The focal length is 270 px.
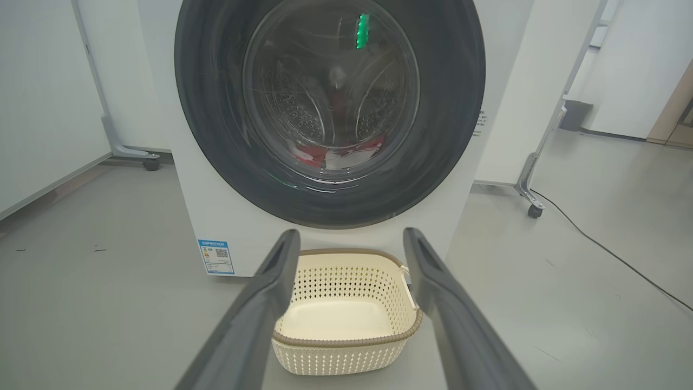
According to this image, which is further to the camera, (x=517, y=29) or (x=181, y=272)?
(x=181, y=272)

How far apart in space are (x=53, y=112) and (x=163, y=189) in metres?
0.31

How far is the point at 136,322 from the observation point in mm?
450

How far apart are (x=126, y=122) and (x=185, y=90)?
680mm

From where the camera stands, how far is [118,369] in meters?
0.39

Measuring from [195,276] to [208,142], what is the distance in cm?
36.2

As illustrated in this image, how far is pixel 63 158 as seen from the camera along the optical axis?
2.160 feet

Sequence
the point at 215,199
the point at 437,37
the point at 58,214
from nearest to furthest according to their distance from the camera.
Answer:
1. the point at 437,37
2. the point at 215,199
3. the point at 58,214

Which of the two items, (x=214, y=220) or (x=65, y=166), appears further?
(x=65, y=166)

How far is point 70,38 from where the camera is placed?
23.63 inches

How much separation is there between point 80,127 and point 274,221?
676 millimetres

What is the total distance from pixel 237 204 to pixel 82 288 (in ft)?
1.22

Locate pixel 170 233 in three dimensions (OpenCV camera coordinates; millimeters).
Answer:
(-417, 112, 622)

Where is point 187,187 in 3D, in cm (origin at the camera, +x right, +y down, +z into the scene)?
(-24.3, 0.0, 40.3)

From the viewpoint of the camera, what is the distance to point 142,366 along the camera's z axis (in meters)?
0.40

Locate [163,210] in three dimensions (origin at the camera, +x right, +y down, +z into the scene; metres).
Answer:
(-0.475, 0.062, 0.680)

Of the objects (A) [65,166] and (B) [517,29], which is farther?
(A) [65,166]

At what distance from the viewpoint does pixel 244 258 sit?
0.49 m

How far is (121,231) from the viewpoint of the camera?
603 millimetres

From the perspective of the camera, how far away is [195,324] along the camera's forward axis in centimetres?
46.5

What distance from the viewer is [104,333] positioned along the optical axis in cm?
42.2

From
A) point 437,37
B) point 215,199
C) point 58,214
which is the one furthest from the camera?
point 58,214

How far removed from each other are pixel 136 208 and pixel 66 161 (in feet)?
0.77
